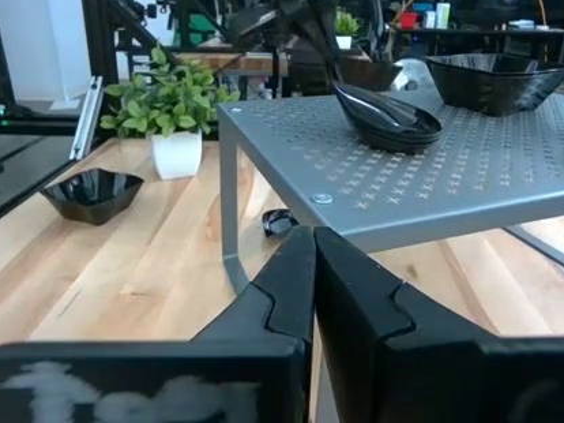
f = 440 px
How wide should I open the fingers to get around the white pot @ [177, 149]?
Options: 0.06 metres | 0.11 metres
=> 0.06 metres
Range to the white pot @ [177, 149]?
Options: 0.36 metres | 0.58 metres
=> 0.58 metres
